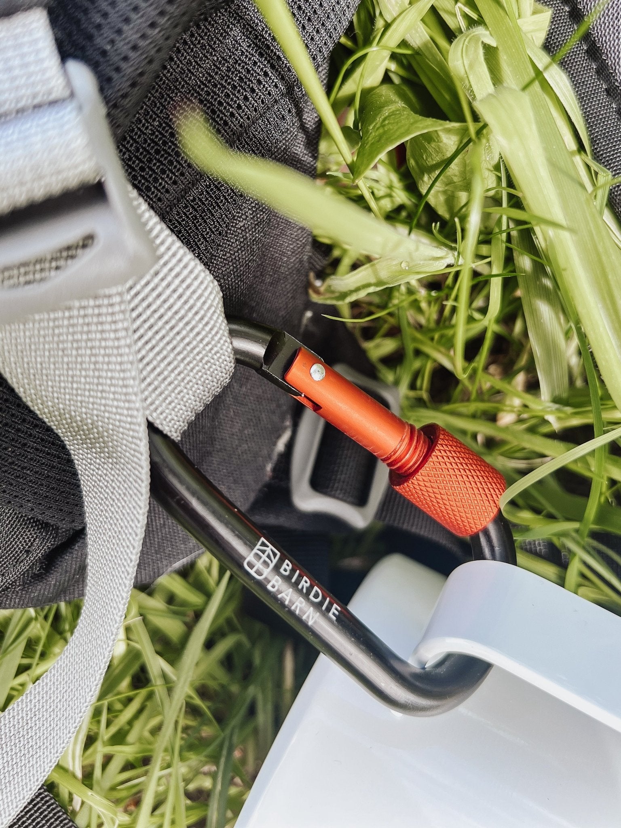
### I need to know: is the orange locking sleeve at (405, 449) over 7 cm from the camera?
Yes.

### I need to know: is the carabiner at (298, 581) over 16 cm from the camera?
No.

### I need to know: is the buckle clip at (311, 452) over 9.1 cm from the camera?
Yes.

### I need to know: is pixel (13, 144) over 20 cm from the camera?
No.

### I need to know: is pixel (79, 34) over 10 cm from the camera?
No.

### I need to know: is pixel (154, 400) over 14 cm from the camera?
No.

